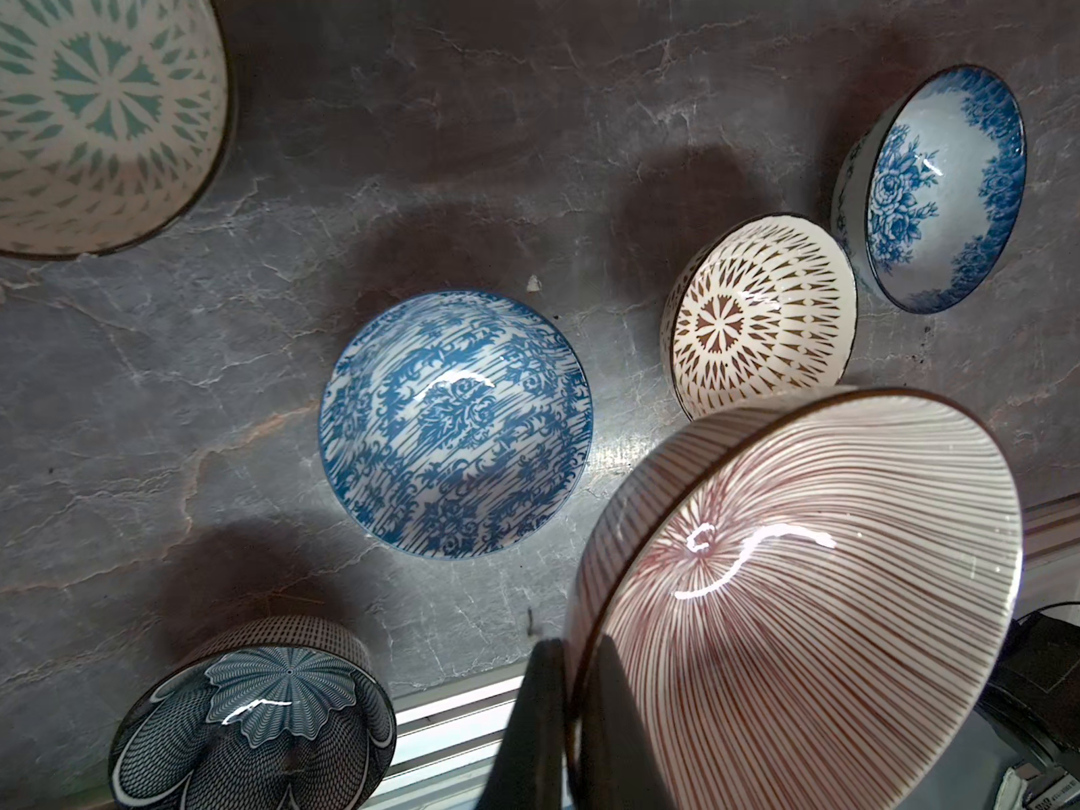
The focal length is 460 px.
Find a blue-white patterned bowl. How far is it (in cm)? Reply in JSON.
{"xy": [927, 198], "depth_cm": 29.5}
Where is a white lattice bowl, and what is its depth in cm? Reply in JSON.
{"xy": [761, 310], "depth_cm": 27.8}
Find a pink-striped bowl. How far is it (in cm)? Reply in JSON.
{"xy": [796, 583], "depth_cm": 14.1}
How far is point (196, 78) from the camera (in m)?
0.177
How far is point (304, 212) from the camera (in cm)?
21.1
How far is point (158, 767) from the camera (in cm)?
20.9
